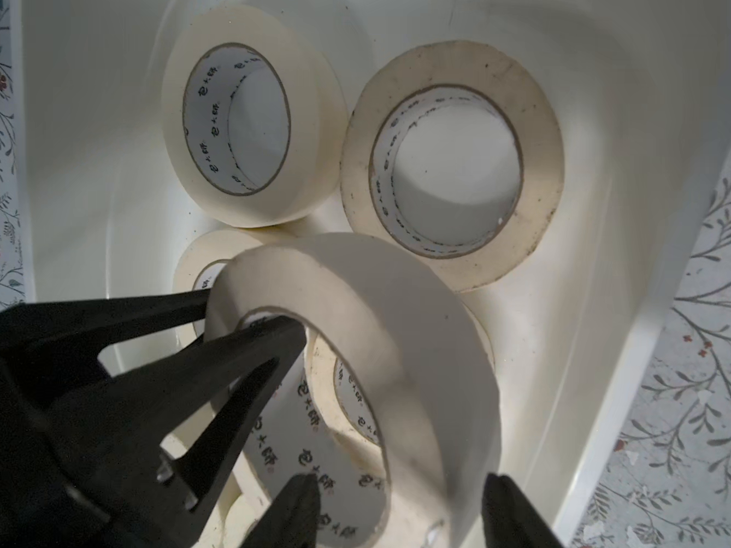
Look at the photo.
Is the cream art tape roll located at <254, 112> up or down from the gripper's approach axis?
Up.
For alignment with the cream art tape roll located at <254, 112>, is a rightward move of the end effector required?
No.
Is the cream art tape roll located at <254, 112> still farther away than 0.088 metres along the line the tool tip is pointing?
Yes.
